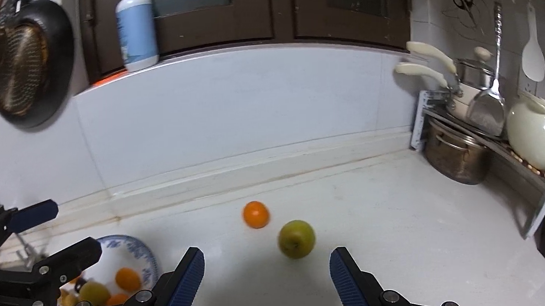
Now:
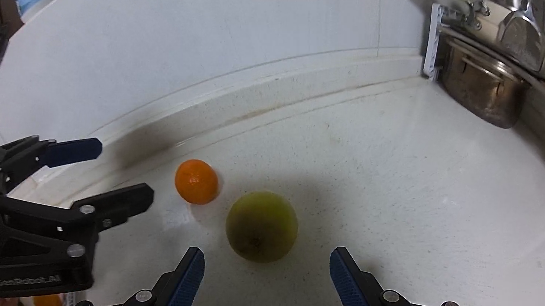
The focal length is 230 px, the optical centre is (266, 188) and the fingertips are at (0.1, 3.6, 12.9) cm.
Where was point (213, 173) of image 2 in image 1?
[267, 210]
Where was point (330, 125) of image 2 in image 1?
[337, 187]
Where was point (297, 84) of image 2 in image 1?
[317, 157]
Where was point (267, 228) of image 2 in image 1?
[293, 243]
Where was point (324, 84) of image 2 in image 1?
[335, 158]
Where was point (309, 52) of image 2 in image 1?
[326, 135]
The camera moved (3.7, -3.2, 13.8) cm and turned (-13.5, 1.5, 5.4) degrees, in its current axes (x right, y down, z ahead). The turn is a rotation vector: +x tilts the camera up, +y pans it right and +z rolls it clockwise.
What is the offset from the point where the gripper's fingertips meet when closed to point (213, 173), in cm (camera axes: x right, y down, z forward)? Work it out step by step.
Match in image 1: (267, 210)
Lens distortion: small
With the camera's turn undone = (267, 210) rotated by (13.5, -1.5, -5.4) degrees = (260, 156)
Shift in x = 260 - 213 = 47 px
Pixels from centre = 260 - 266 = -6 px
Depth = (focal length * move right - pixels from centre * move ahead) / shift = (230 * 3.7 - (-6) * 13.8) / 47 = (851 - (-82.8)) / 47 = 933.8 / 47 = 19.9 cm
Right of the camera = (x - centre x) * depth / focal length = (213 - 266) * 19.9 / 230 = -4.6 cm
Down from the camera = (y - centre y) * depth / focal length = (173 - 188) * 19.9 / 230 = -1.3 cm
Offset = (right, down, depth) - fingertips = (-4.6, -1.3, 19.9) - (0.1, 3.6, 12.9) = (-4.7, -4.9, 7.0) cm
Between the fingers? no
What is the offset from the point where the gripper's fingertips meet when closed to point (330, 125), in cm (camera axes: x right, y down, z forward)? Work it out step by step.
Match in image 1: (337, 187)
Lens distortion: small
With the camera's turn undone = (337, 187) rotated by (13.5, -1.5, -5.4) degrees = (330, 125)
Shift in x = 330 - 330 = 0 px, too small to triangulate
Depth ≈ 26.2 cm
Right of the camera ≈ 7.7 cm
Down from the camera ≈ -7.6 cm
Offset = (right, down, depth) - fingertips = (7.7, -7.6, 26.2) - (0.1, 3.6, 12.9) = (7.6, -11.2, 13.3) cm
Between the fingers? no
